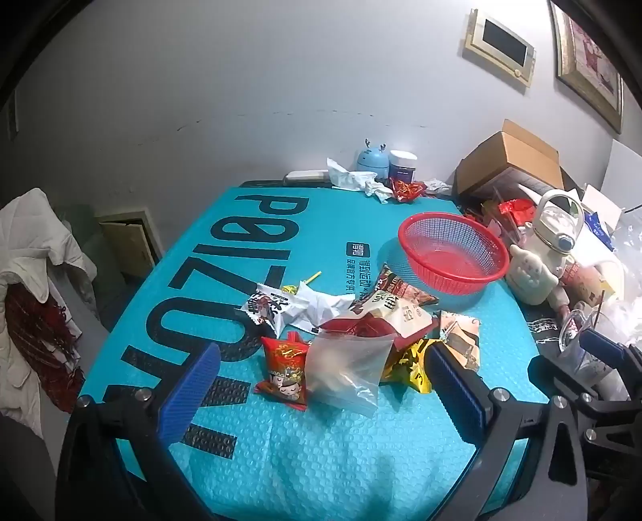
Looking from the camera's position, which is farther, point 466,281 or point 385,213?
point 385,213

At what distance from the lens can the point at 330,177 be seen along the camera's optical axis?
0.569 m

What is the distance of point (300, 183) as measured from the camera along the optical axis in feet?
1.967

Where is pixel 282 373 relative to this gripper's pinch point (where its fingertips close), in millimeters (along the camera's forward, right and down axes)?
(73, -33, 56)

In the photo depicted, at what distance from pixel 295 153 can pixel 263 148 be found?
0.090m

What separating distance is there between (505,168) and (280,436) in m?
0.603

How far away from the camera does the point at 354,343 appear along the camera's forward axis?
187 mm

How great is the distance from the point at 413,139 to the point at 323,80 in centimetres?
27.9

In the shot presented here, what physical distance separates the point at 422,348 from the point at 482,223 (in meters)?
0.421

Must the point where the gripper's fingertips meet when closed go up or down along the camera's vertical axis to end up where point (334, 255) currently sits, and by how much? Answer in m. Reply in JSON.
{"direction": "up", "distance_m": 0.060}

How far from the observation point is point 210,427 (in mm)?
185

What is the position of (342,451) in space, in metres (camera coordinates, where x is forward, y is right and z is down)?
(0.177, 0.020, 0.160)

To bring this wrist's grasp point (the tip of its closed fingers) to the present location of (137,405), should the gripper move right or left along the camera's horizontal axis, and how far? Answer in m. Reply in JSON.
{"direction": "left", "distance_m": 0.058}

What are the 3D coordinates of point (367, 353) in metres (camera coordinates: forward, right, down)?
(0.170, 0.034, 0.060)

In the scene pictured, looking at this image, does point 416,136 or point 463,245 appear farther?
point 416,136

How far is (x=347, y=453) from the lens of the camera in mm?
176

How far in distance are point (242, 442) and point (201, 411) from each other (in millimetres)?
54

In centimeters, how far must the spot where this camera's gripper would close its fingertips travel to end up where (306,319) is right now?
15.2

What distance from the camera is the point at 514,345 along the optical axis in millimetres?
244

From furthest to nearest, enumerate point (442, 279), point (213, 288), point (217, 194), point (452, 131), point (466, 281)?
point (217, 194)
point (452, 131)
point (213, 288)
point (442, 279)
point (466, 281)

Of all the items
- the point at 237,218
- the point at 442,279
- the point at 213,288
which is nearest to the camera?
the point at 442,279

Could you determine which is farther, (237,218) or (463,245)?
(237,218)

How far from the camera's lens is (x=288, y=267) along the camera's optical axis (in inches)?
14.33

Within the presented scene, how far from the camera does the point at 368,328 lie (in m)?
0.201

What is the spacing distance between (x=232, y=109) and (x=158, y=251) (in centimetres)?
66.1

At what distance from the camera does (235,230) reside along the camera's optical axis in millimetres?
439

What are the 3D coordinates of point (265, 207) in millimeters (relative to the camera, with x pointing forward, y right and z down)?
(504, -117, -136)
